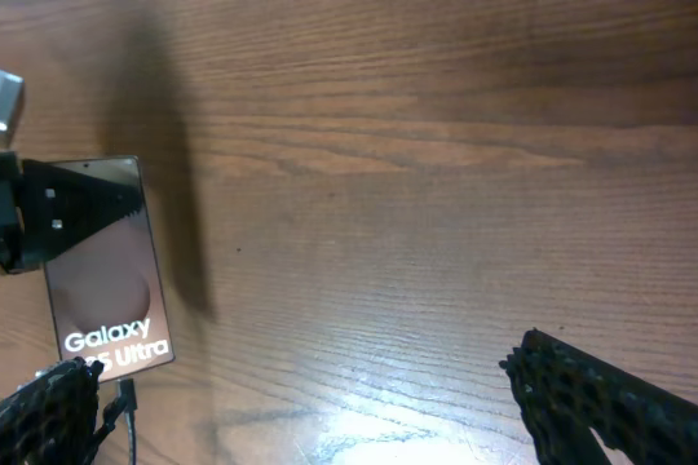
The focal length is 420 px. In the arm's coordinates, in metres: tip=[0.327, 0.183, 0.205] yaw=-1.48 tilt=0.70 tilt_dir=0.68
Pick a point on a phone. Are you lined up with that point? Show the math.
Phone: at (102, 275)
Going straight down, the gripper lands at: (422, 320)
Offset right in the picture ≈ -0.212 m
Offset up in the picture ≈ 0.030 m
Picture right, in the arm's axes = (cos(yaw), sin(yaw)) = (cos(-1.48), sin(-1.48)) = (0.091, -0.996)
Picture up, in the arm's axes = (-sin(yaw), cos(yaw)) = (0.996, 0.091)
Move = offset right × picture right + offset up × picture up = -0.212 × (0.091, -0.996) + 0.030 × (0.996, 0.091) = (0.011, 0.214) m
Goal = tip + move = (0.327, 0.183) + (0.011, 0.214) = (0.338, 0.397) m
Length of the move = √(0.011² + 0.214²) = 0.214 m
Lined up (within 0.02 m)? 0.214 ≥ 0.02, so no
